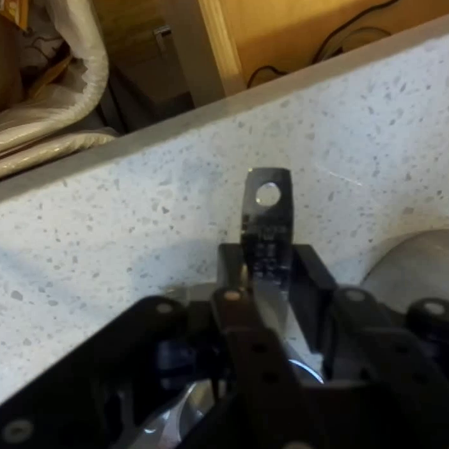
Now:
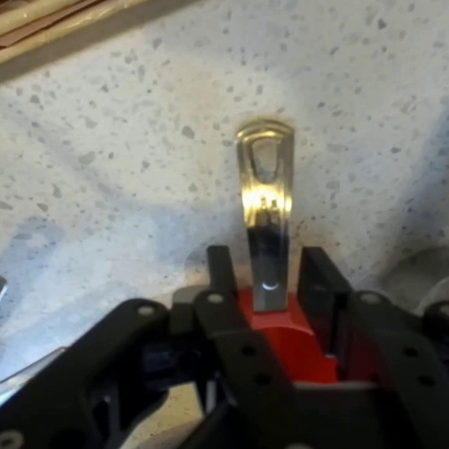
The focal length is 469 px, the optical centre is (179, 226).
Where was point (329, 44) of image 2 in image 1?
[126, 224]
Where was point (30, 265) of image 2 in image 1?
out of view
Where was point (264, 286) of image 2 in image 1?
hidden
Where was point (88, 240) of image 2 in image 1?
out of view
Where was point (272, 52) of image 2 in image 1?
[81, 231]
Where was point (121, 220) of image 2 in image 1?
out of view
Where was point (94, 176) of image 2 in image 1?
out of view
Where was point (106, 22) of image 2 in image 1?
out of view
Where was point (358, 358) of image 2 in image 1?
on the gripper
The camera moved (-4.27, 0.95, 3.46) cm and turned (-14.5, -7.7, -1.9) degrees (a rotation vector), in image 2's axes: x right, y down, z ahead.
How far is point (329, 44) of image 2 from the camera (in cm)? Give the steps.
Same point in image 1: (126, 224)
Lens distortion: small
Without the rotation = (126, 224) rotated by (14.5, 7.7, 1.9) degrees = (191, 102)
Disparity in x = 191 − 329 = -138 px
Pixels from centre = 191 − 179 = 12 px
Depth = (focal length × move right − pixels from centre × move ahead) ÷ disparity = (469 × (-4.27) − 12 × 3.46) ÷ (-138) = (-2002.63 − 41.52) ÷ (-138) = -2044.15 ÷ (-138) = 14.8 cm
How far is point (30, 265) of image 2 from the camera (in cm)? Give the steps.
Same point in image 1: out of view, so can't triangulate
Estimated depth ≈ 19.5 cm
